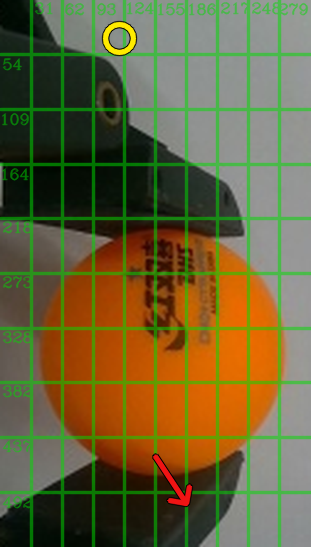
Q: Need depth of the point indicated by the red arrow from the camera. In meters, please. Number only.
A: 0.081
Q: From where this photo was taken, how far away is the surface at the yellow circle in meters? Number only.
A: 0.132
